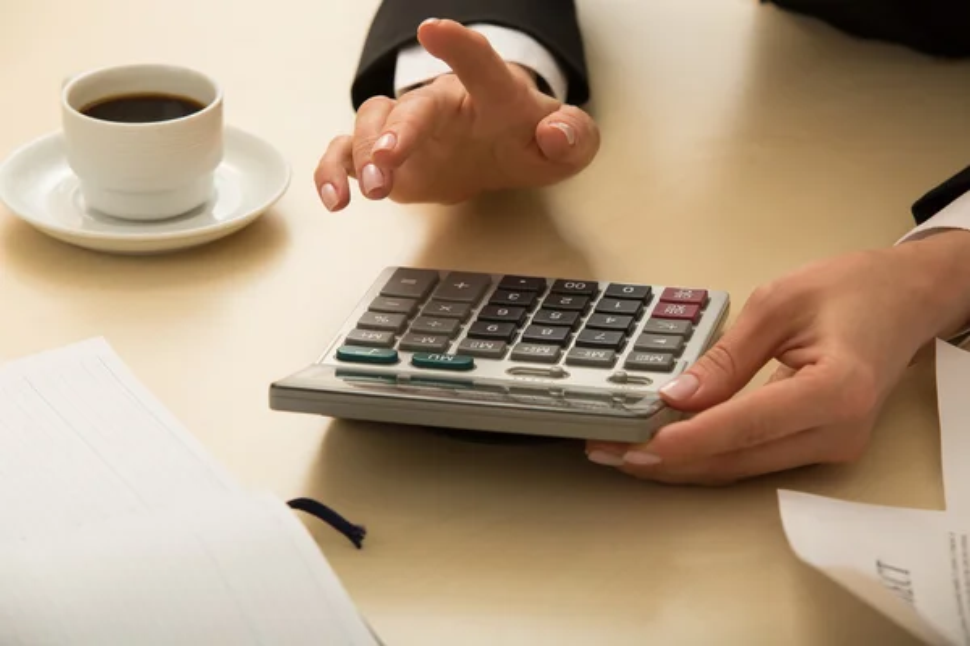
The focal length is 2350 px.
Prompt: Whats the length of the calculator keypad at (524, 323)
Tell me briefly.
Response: close to 12.9 cm

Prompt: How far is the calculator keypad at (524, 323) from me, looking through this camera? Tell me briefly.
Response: Somewhere near 89.7 cm.

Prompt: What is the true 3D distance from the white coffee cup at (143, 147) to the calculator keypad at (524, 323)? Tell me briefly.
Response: Roughly 19.6 cm.

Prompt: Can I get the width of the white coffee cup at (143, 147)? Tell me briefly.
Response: Best guess: 7.0 cm.

